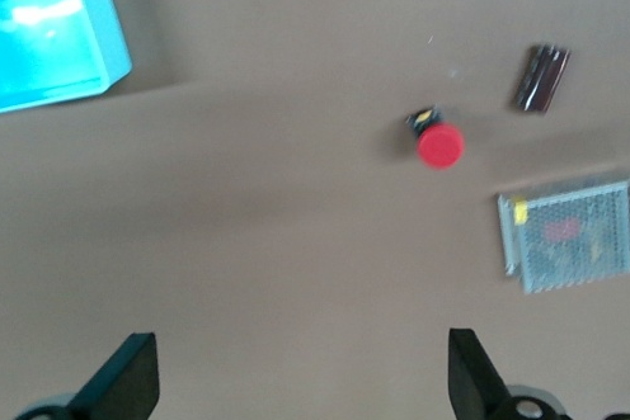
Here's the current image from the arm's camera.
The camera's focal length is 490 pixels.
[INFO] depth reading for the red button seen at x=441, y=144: 0.41 m
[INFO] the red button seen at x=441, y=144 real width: 0.04 m
